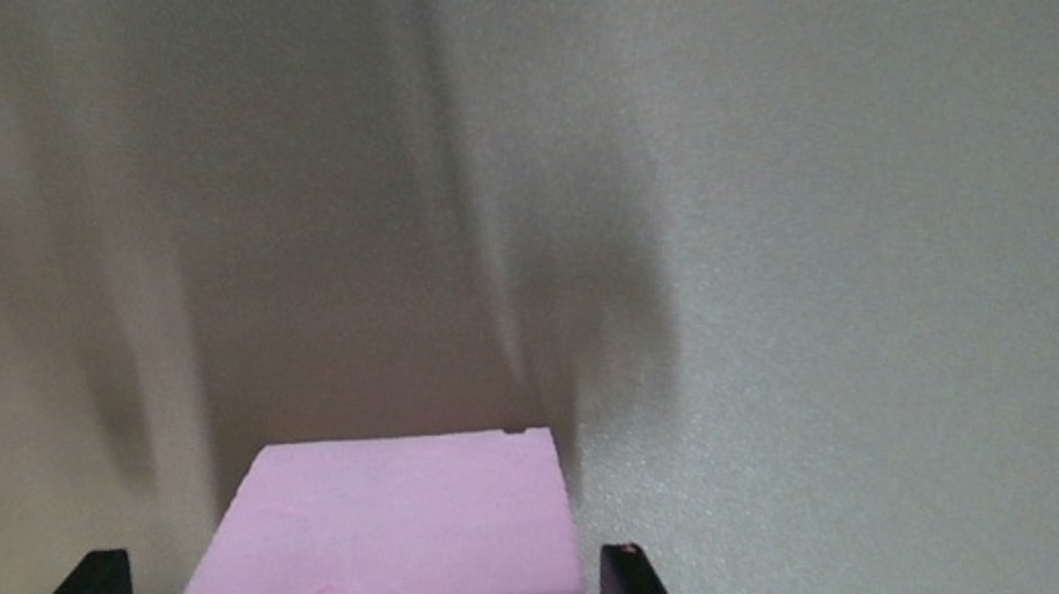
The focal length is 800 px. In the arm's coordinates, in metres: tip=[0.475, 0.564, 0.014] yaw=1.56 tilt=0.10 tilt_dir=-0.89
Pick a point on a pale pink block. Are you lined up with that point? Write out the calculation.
Pale pink block: pixel (385, 582)
Where the gripper would land: (367, 555)
Gap right in the image ≈ 0.009 m
Gap up in the image ≈ 0.019 m (as if seen from straight overhead; perspective puts the point's pixel below the landing spot)
Image right, in the arm's axes = (cos(yaw), sin(yaw)) = (cos(1.56), sin(1.56)) = (0.011, 1.000)
Image up, in the arm's axes = (-sin(yaw), cos(yaw)) = (-1.000, 0.011)
Move = gap right · image right + gap up · image up = 0.009 · (0.011, 1.000) + 0.019 · (-1.000, 0.011) = (-0.019, 0.009) m
New position = tip + move = (0.475, 0.564) + (-0.019, 0.009) = (0.456, 0.573) m
Length of the move = √((-0.019)² + 0.009²) = 0.021 m
Lined up (within 0.02 m)? 0.021 ≥ 0.02, so no
